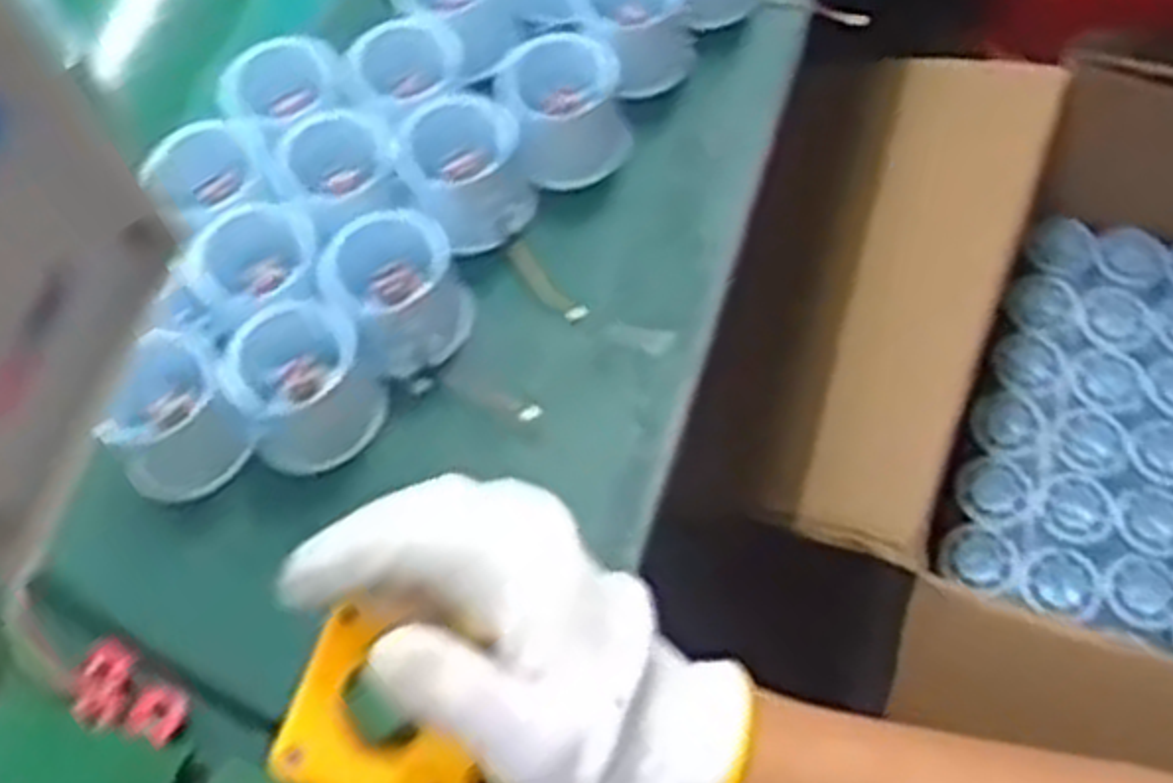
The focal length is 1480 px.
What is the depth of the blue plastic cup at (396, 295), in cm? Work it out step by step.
Edges: (351, 221), (454, 354)
Physical span ≈ 7.3 cm
Span in the image = sqrt((454 - 351)^2 + (354 - 221)^2) = 168 px
Distance = focal length * physical span / span in the image = 1480 * 7.3 / 168 = 64.3 cm
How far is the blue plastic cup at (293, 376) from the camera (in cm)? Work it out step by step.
Edges: (266, 306), (345, 464)
Physical span ≈ 7.4 cm
Span in the image = sqrt((345 - 266)^2 + (464 - 306)^2) = 177 px
Distance = focal length * physical span / span in the image = 1480 * 7.4 / 177 = 61.9 cm
